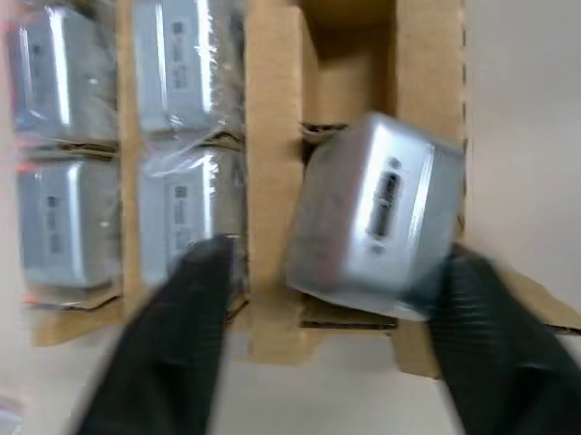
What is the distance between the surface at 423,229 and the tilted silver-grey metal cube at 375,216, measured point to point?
About 1.0 cm.
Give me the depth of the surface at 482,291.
7.5 cm or so.
